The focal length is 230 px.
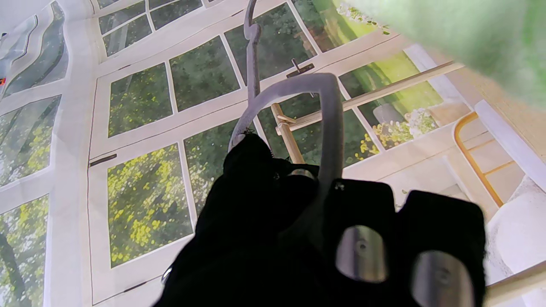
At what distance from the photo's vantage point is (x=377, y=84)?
53.9 centimetres

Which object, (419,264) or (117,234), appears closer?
(419,264)

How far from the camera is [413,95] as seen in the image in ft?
1.717

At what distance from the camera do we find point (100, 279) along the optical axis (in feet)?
1.449

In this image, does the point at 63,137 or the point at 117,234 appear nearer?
the point at 117,234

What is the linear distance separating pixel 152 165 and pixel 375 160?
1.622 feet

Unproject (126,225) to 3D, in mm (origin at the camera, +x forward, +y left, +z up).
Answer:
(482, 317, -148)

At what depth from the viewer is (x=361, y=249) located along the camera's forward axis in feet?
0.258

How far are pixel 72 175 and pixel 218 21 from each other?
57.0 cm

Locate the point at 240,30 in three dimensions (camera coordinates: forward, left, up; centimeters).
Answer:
(67.3, 11.3, 35.9)

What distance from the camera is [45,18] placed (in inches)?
33.22

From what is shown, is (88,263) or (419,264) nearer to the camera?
(419,264)

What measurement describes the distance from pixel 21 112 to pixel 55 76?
0.140 metres

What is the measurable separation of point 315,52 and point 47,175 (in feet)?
2.384

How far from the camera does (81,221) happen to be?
0.497 m

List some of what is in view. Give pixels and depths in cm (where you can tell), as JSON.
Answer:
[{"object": "rod", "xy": [362, 98], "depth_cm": 37.7}, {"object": "hook", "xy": [251, 42]}]

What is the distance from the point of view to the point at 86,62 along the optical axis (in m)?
0.719

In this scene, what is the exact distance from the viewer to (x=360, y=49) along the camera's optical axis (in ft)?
1.912
